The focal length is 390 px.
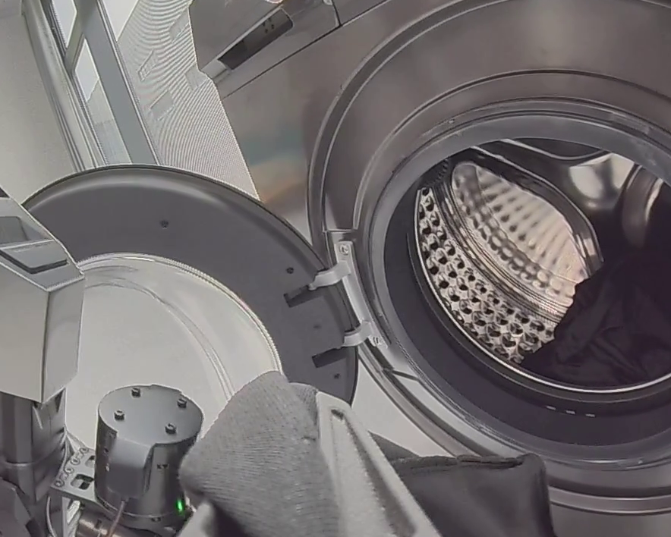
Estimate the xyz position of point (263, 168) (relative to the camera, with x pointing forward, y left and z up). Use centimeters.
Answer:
(42.1, 7.9, 11.0)

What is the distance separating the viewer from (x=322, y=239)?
1.374ft

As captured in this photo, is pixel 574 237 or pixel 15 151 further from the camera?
pixel 15 151

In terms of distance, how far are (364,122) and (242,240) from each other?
0.525 feet

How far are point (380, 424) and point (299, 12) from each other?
0.50 metres

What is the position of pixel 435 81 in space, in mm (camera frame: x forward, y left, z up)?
(245, -70, 124)

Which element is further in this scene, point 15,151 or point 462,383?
point 15,151

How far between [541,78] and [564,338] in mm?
351

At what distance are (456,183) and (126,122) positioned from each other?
2.42 meters

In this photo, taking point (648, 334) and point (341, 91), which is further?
point (648, 334)

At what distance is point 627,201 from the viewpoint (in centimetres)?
43.4

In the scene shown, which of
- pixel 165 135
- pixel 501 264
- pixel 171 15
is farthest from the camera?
pixel 165 135

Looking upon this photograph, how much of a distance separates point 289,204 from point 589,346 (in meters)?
0.38

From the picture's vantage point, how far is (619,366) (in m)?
0.38

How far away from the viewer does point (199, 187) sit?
1.163 ft

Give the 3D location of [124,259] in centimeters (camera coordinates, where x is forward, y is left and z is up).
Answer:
(36.0, 20.8, 0.4)

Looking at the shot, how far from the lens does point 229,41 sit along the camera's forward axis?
33.1 cm

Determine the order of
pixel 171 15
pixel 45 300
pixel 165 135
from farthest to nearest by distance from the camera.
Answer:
1. pixel 165 135
2. pixel 171 15
3. pixel 45 300

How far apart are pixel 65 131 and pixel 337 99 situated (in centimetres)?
385.6

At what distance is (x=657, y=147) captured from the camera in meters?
0.17

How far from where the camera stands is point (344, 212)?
0.38 metres

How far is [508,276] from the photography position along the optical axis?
55.3cm

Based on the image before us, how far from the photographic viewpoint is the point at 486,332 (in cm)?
47.6
